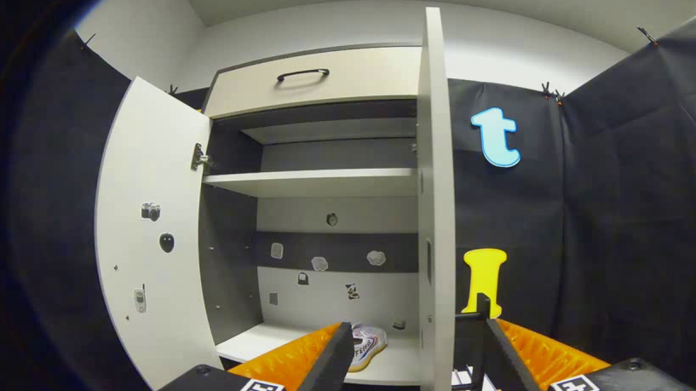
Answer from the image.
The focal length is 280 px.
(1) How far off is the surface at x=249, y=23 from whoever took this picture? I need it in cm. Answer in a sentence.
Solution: The surface at x=249, y=23 sits about 162.1 cm away.
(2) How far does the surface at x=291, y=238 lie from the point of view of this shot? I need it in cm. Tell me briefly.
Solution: Roughly 79.9 cm from the viewpoint.
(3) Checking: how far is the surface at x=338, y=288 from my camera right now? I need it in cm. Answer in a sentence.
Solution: It's roughly 73.7 cm from the lens.
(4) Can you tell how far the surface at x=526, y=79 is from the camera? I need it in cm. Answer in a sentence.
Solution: It's 102.4 cm away.
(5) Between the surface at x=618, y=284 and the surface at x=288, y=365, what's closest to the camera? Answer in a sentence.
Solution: The surface at x=288, y=365 is nearer.
